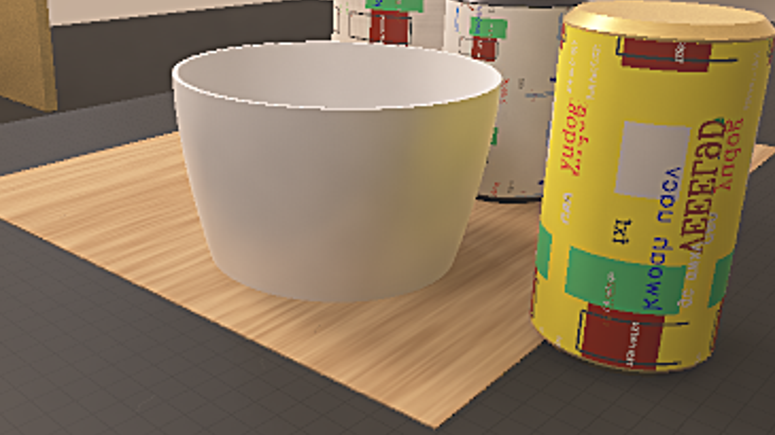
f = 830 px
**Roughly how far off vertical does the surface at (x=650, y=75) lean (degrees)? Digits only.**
0

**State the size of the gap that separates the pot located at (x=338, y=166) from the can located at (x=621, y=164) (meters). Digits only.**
0.030

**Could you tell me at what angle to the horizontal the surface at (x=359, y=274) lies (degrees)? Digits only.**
76

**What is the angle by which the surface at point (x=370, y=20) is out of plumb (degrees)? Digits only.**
0

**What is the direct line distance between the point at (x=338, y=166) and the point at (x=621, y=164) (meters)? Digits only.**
0.098

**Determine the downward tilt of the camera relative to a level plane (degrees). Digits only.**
21

